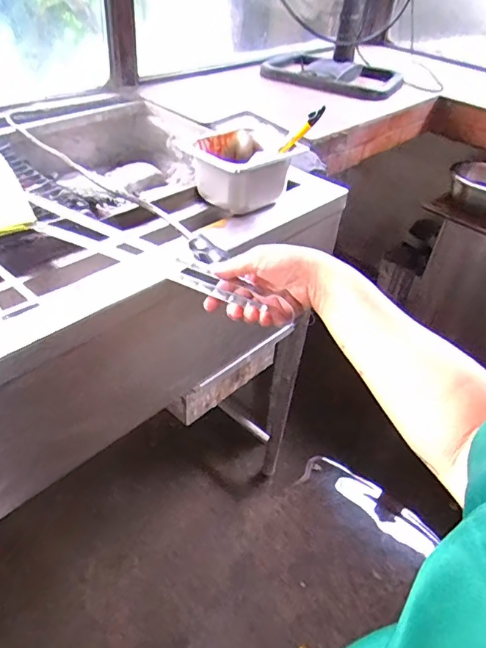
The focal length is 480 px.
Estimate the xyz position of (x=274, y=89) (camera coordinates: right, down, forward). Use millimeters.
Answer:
(116, -869, 1786)

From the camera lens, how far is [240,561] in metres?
1.426

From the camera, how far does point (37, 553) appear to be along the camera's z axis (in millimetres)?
1396

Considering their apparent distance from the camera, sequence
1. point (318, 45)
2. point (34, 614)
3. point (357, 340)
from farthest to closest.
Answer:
point (318, 45), point (34, 614), point (357, 340)

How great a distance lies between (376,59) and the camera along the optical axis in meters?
1.998

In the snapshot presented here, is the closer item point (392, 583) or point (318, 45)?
point (392, 583)

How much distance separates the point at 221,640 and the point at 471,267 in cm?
138.1

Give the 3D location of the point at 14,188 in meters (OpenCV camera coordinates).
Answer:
(-0.361, -0.214, 0.760)

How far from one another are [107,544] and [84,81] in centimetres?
151.3

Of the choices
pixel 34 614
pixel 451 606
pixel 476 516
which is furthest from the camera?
pixel 34 614

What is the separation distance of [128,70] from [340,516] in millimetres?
1550

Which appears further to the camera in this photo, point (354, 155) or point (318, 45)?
point (318, 45)

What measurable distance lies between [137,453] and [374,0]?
2102 millimetres

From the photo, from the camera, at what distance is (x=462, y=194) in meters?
1.565

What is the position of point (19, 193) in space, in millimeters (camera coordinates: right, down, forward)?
(-348, -203, 749)

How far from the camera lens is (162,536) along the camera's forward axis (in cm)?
149.7

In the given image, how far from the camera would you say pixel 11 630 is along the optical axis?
49.93 inches

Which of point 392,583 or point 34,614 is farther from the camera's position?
point 392,583

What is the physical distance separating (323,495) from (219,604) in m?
0.491

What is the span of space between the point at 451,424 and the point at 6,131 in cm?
104.8

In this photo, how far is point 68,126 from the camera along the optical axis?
1179 millimetres

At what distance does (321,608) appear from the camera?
136.2 cm

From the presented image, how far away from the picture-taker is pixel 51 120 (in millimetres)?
1168
